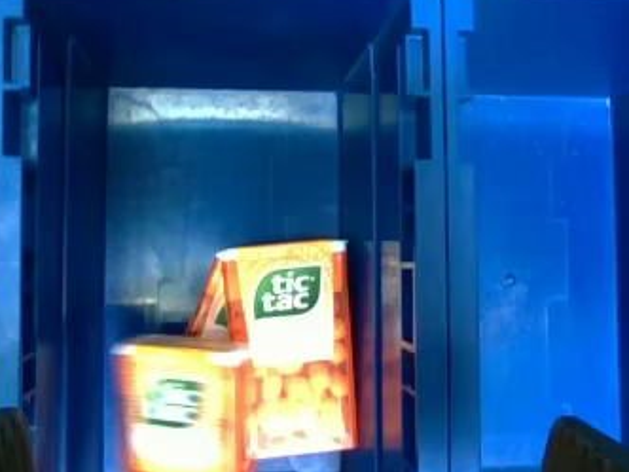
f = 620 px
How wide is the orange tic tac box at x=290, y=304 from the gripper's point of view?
0.030 m
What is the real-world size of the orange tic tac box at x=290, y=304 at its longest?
0.059 m
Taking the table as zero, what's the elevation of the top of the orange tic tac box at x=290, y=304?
0.038 m
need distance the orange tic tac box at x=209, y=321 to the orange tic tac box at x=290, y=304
0.029 m
